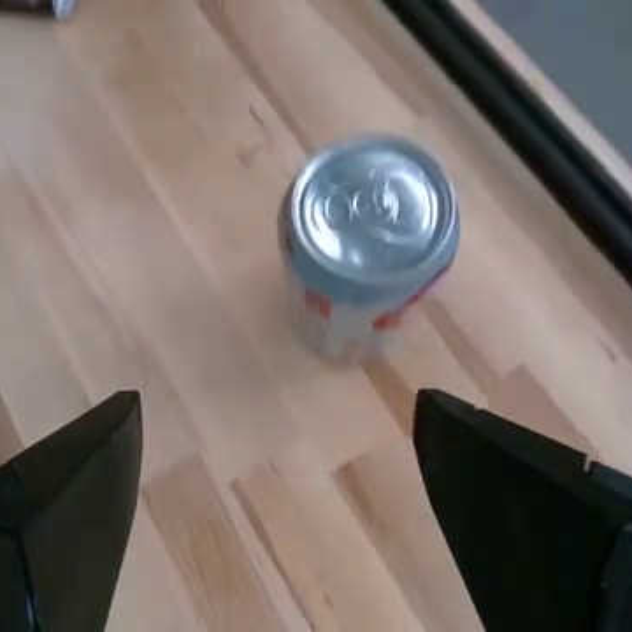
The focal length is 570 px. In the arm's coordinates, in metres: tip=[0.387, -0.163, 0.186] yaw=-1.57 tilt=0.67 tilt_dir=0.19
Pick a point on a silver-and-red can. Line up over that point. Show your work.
Silver-and-red can: pixel (369, 244)
Where the gripper would land: (307, 462)
Gap right in the image ≈ 0.025 m
Gap up in the image ≈ 0.063 m
Image right, in the arm's axes = (cos(yaw), sin(yaw)) = (cos(-1.57), sin(-1.57)) = (0.001, -1.000)
Image up, in the arm's axes = (-sin(yaw), cos(yaw)) = (1.000, 0.001)
Move = gap right * image right + gap up * image up = 0.025 * (0.001, -1.000) + 0.063 * (1.000, 0.001) = (0.063, -0.025) m
Goal = tip + move = (0.387, -0.163) + (0.063, -0.025) = (0.450, -0.188) m
Length of the move = sqrt(0.063^2 + (-0.025)^2) = 0.068 m
Lined up before moving (within 0.02 m)? 0.068 >= 0.02, so no
